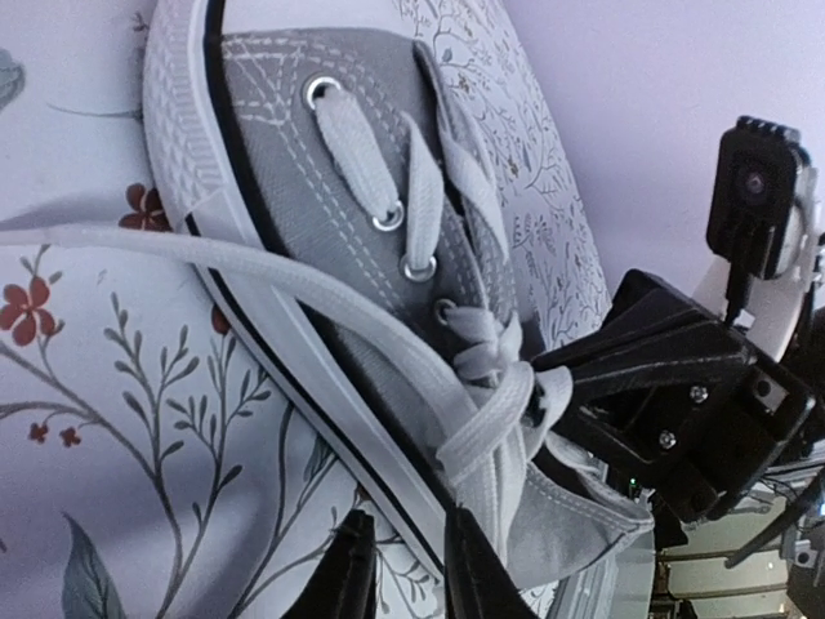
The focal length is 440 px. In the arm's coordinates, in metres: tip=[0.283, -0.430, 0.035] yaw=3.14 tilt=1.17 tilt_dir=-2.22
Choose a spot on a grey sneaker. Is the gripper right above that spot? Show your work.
Grey sneaker: at (316, 148)
Where the gripper would land: (322, 516)
Error right in the picture ≈ -0.041 m
Error up in the picture ≈ 0.076 m
Picture right, in the arm's axes = (cos(yaw), sin(yaw)) = (cos(3.14), sin(3.14)) = (-1.000, 0.002)
Picture up, in the arm's axes = (-sin(yaw), cos(yaw)) = (-0.002, -1.000)
Move = error right · picture right + error up · picture up = -0.041 · (-1.000, 0.002) + 0.076 · (-0.002, -1.000) = (0.041, -0.076) m
Target = tip + move = (0.283, -0.430) + (0.041, -0.076) = (0.324, -0.506) m
Distance to move = √(0.041² + (-0.076)²) = 0.086 m
Lined up (within 0.02 m)? 0.086 ≥ 0.02, so no
